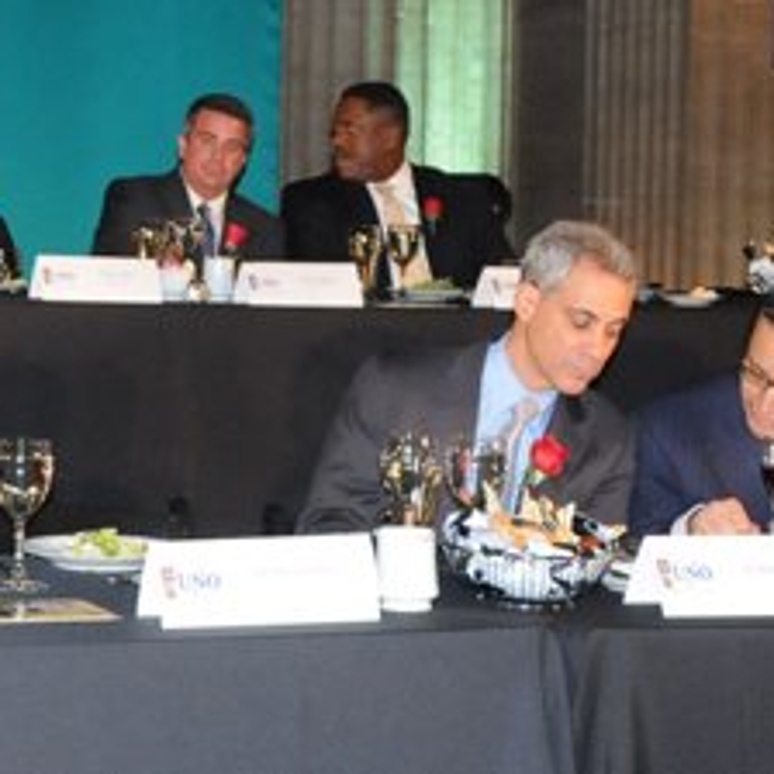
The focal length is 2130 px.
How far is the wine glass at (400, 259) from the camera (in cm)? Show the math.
Edges: (404, 224), (400, 294)
Real size ≈ 17.2 cm
Apparent size = √((404 − 400)² + (294 − 224)²) = 70 px
Depth = focal length × real size / apparent size = 2130 × 17.2 / 70 = 523.4 cm
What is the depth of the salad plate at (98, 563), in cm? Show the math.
Edges: (25, 552), (144, 556)
Real size ≈ 15.7 cm
Apparent size = √((144 − 25)² + (556 − 552)²) = 119 px
Depth = focal length × real size / apparent size = 2130 × 15.7 / 119 = 281.0 cm
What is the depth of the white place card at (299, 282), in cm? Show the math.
Edges: (234, 284), (362, 286)
Real size ≈ 30.0 cm
Apparent size = √((362 − 234)² + (286 − 284)²) = 128 px
Depth = focal length × real size / apparent size = 2130 × 30.0 / 128 = 499.2 cm
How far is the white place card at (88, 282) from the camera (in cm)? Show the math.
Edges: (31, 278), (161, 281)
Real size ≈ 29.8 cm
Apparent size = √((161 − 31)² + (281 − 278)²) = 130 px
Depth = focal length × real size / apparent size = 2130 × 29.8 / 130 = 488.3 cm
